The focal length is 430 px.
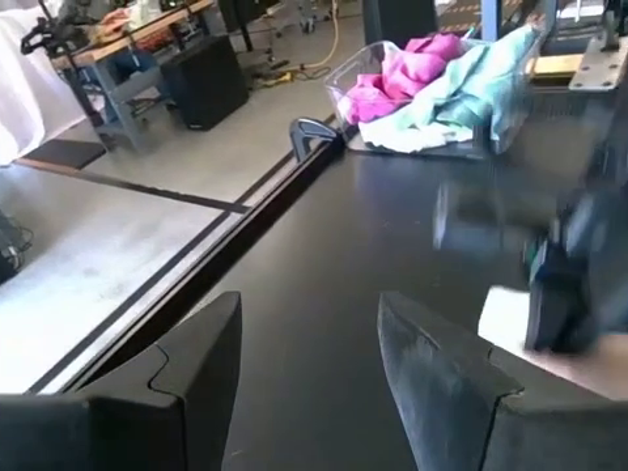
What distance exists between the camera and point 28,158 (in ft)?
14.09

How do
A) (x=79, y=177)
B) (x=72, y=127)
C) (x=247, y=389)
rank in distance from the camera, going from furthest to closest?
1. (x=72, y=127)
2. (x=79, y=177)
3. (x=247, y=389)

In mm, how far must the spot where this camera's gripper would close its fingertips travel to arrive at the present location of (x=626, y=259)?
166

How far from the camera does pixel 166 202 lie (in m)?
2.73

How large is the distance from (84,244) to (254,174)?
1.16 meters

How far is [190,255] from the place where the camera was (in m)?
2.15

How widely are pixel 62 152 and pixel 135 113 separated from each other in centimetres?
99.9

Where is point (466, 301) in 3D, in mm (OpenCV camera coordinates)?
(135, 59, 391)

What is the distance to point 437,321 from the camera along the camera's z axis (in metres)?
0.09

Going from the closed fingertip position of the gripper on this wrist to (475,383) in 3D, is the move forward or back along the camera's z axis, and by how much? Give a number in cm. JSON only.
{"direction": "back", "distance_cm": 4.3}

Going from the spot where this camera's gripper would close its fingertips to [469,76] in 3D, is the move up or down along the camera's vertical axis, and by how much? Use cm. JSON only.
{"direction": "up", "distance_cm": 21.5}

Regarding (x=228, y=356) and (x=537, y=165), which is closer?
(x=228, y=356)

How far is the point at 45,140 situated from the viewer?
415.0 centimetres

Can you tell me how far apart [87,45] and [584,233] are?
4016 mm

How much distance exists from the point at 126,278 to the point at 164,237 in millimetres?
334

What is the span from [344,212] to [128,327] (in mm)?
294

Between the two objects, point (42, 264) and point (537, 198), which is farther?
point (42, 264)

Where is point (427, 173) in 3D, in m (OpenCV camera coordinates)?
(0.148, -0.082, 0.575)

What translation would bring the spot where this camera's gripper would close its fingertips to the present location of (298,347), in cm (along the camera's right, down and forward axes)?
(-1.5, 8.4, 28.5)

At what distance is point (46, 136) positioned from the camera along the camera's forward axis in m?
4.14

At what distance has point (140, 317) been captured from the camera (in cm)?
45.4

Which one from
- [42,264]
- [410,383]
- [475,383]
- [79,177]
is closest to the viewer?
[475,383]

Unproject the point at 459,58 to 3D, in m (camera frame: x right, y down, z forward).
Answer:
(0.179, -0.219, 0.541)

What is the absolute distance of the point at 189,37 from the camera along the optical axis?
12.927ft

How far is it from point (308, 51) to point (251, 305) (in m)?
4.62

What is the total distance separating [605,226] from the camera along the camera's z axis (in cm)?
21.9
